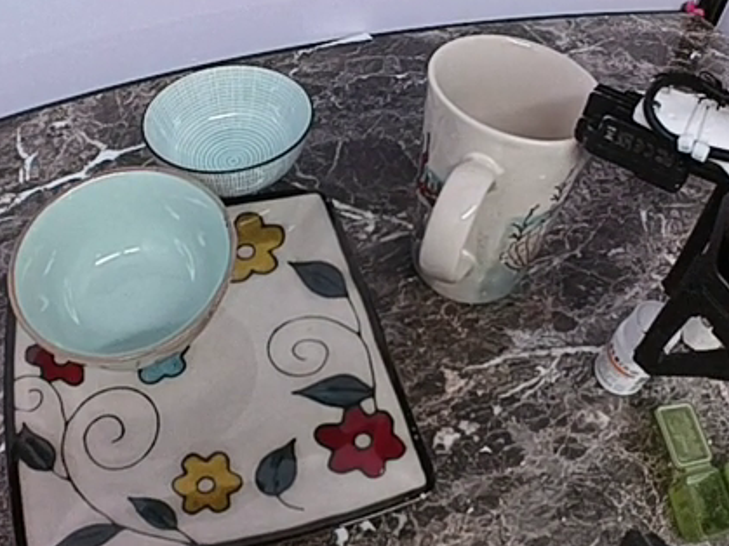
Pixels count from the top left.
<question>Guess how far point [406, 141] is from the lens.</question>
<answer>450 millimetres</answer>
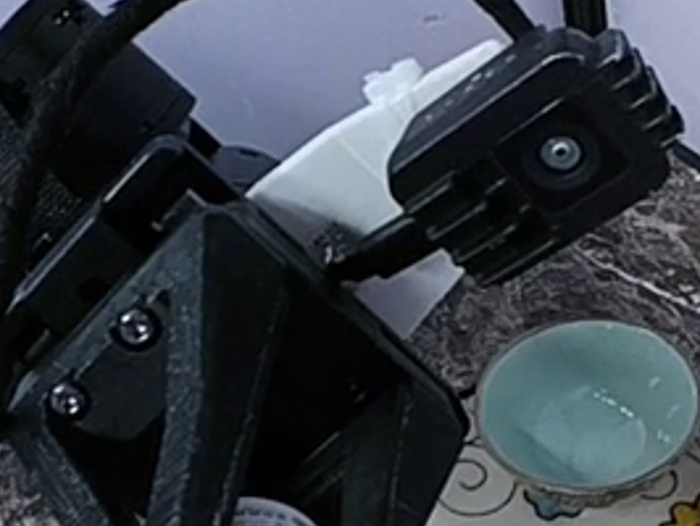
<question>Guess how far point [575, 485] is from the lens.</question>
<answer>409 millimetres</answer>
